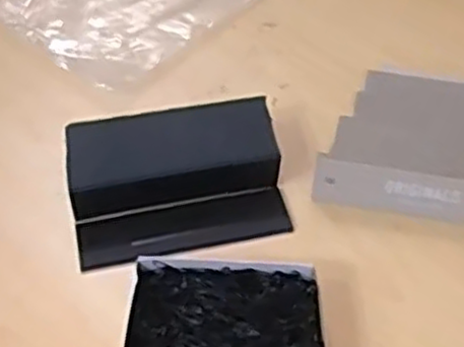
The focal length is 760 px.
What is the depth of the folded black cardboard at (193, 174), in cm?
46.0
